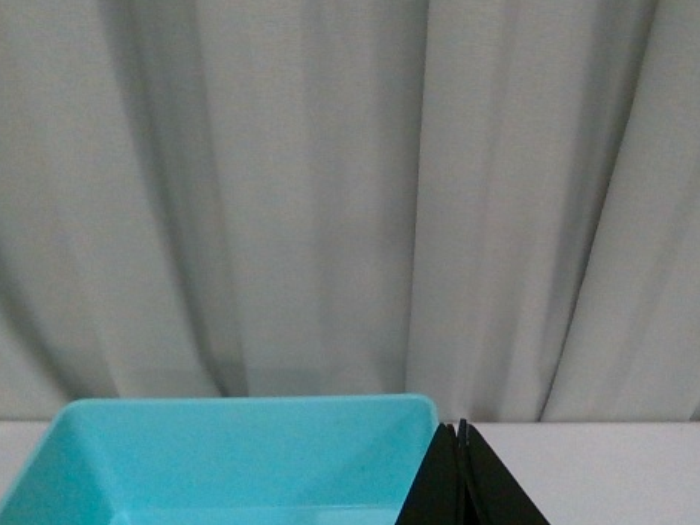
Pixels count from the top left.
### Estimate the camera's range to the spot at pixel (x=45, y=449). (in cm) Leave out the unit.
36.7

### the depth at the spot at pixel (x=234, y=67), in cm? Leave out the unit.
34.7

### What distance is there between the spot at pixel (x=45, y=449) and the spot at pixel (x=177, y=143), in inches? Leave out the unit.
8.1

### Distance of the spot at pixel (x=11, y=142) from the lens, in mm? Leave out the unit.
386

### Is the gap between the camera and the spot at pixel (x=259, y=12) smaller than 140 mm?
no

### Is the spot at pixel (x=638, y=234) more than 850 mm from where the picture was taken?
no

